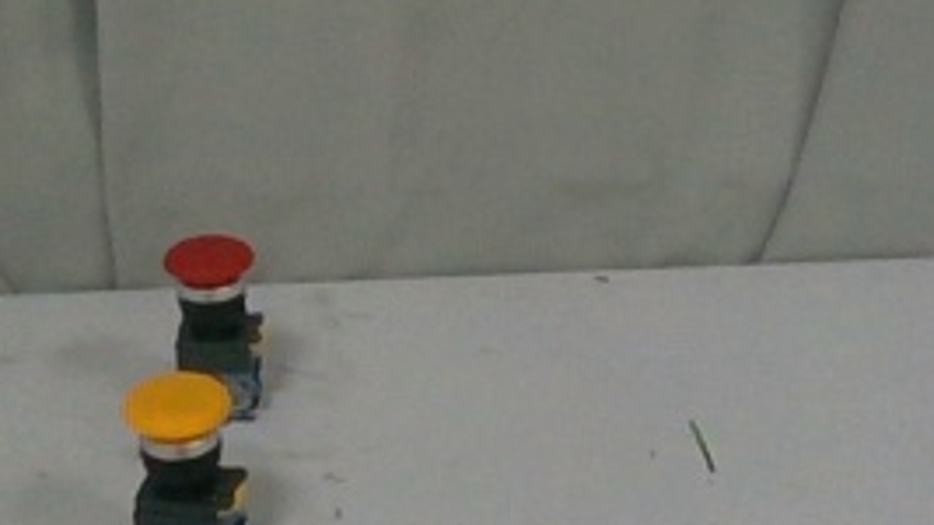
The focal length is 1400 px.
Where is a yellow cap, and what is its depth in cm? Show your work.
Pixel: (176, 407)
Edges: (127, 407), (229, 407)
Size in pixels = 229 − 127 = 102 px
Real size ≈ 3.5 cm
Depth = focal length × real size ÷ size in pixels = 1400 × 3.5 ÷ 102 = 48.0 cm
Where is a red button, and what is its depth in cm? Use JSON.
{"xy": [208, 264], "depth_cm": 58.6}
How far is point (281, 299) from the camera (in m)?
0.712
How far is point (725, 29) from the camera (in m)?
0.641
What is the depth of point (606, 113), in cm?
66.4
